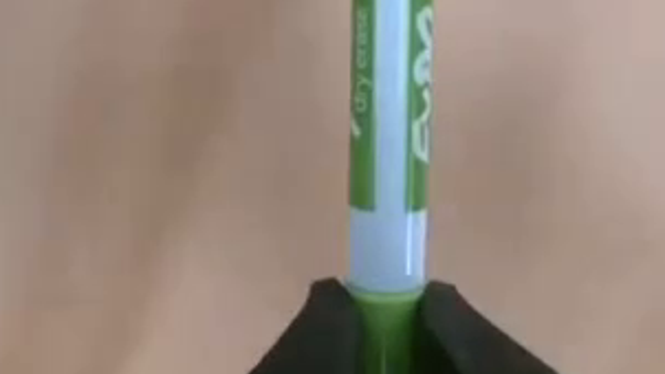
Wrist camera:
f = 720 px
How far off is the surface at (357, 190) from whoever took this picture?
around 98 millimeters
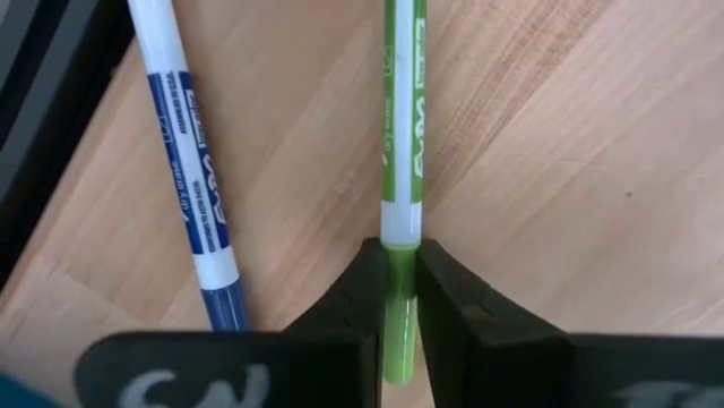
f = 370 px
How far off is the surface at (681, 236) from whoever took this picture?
around 101 millimeters
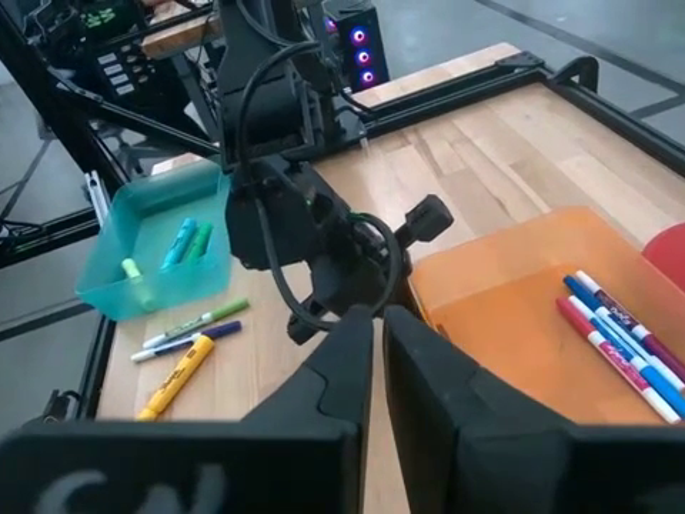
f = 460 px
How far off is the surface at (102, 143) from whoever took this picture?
around 739 millimeters
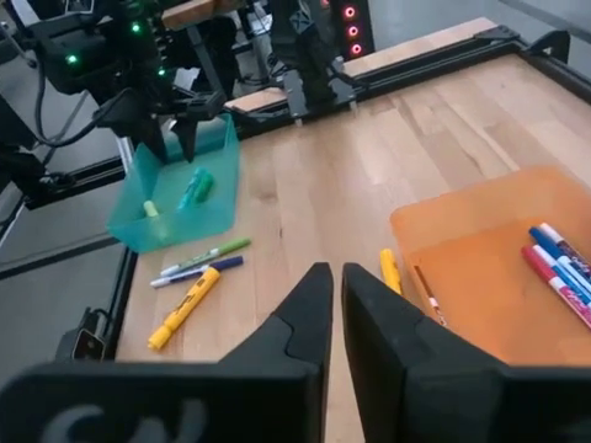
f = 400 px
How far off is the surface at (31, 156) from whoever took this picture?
around 808 millimeters
